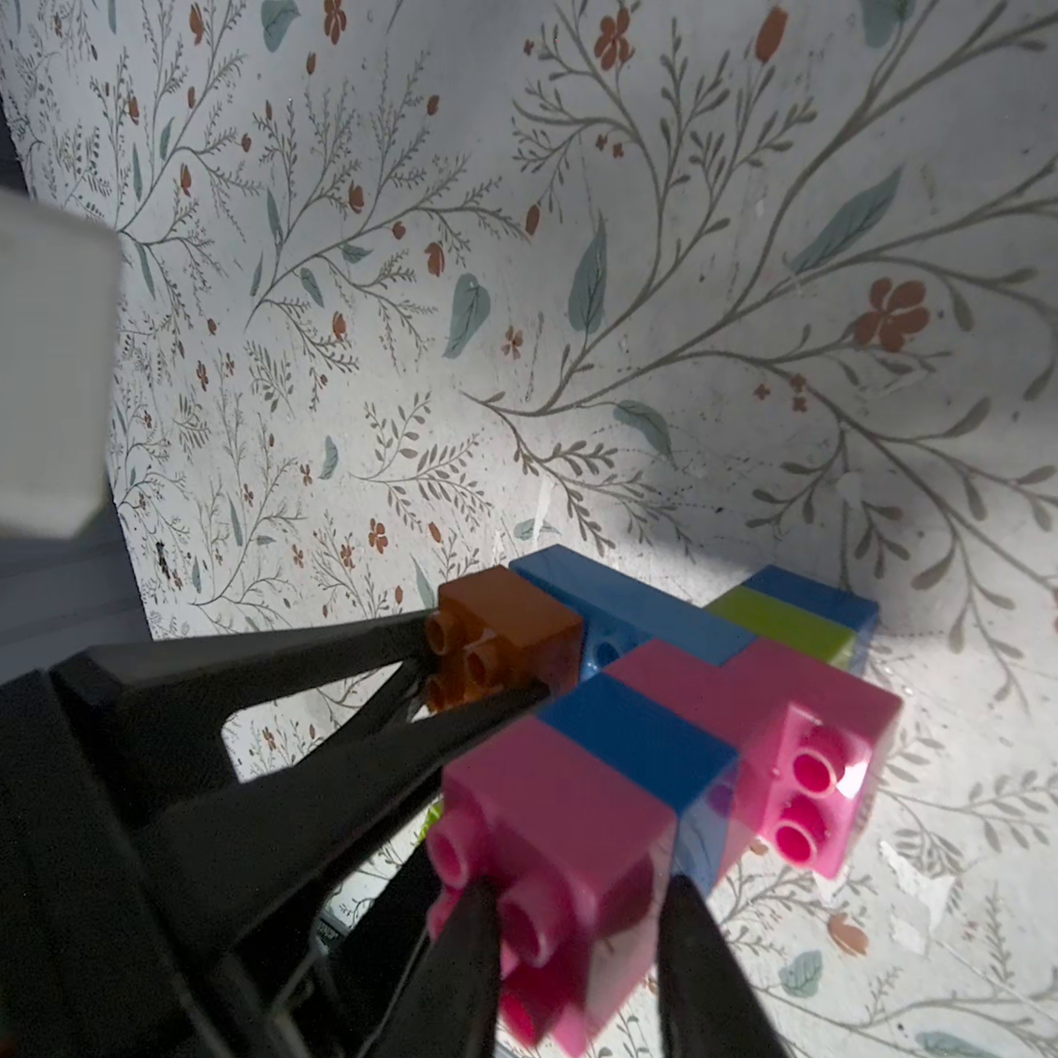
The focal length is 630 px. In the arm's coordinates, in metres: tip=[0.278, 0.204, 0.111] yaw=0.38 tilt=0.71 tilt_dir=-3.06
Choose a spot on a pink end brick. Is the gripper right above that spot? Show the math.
Pink end brick: pixel (552, 805)
Going straight down, the gripper lands at: (593, 908)
Offset right in the image ≈ -0.006 m
Offset up in the image ≈ 0.015 m
Image right, in the arm's axes = (cos(yaw), sin(yaw)) = (cos(0.38), sin(0.38)) = (0.929, 0.371)
Image up, in the arm's axes = (-sin(yaw), cos(yaw)) = (-0.371, 0.929)
Move = offset right × image right + offset up × image up = -0.006 × (0.929, 0.371) + 0.015 × (-0.371, 0.929) = (-0.011, 0.012) m
Goal = tip + move = (0.278, 0.204) + (-0.011, 0.012) = (0.267, 0.216) m
Distance to move = √((-0.011)² + 0.012²) = 0.016 m
Lined up (within 0.02 m)? 0.016 < 0.02, so yes
